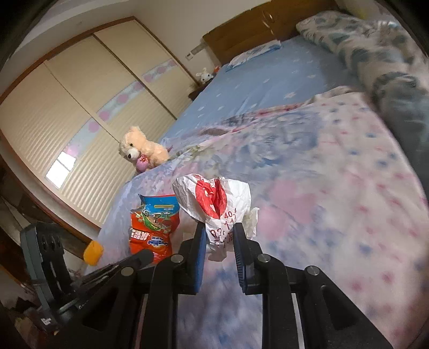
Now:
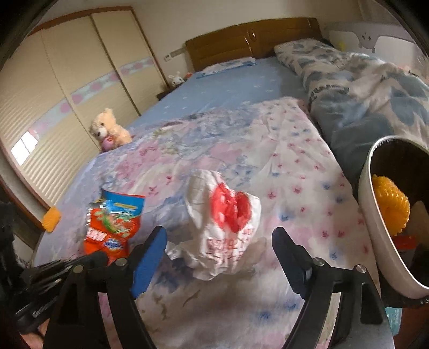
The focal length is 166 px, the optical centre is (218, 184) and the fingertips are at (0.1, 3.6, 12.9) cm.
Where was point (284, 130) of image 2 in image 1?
[366, 156]
